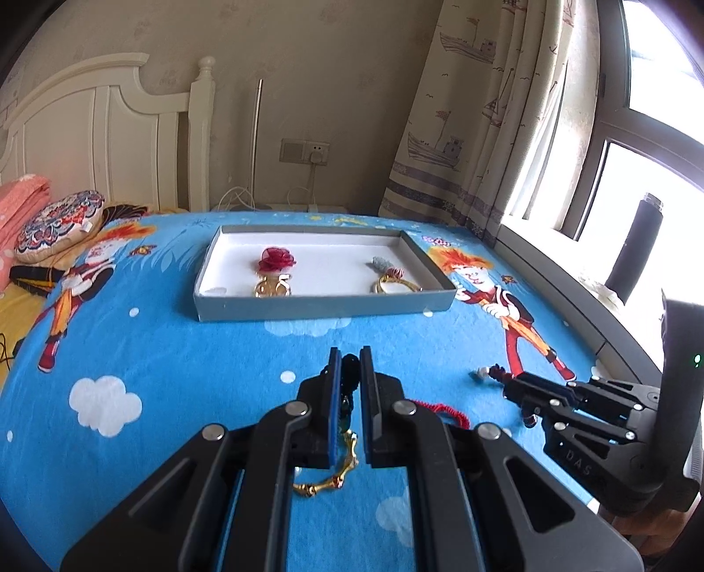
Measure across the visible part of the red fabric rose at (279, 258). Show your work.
Physical size ≈ 4.2 cm
Opposite edges: (260, 260), (293, 258)
Size in the image = √((293 - 260)² + (260 - 258)²) = 33 px
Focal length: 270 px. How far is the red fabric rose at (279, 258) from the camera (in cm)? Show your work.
Depth = focal length × physical size / size in the image = 270 × 4.2 / 33 = 34.4 cm
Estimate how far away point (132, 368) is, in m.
0.179
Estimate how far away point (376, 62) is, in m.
0.730
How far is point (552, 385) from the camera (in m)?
0.155
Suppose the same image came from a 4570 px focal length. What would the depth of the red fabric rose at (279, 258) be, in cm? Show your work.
Depth = focal length × physical size / size in the image = 4570 × 4.2 / 33 = 581.6 cm
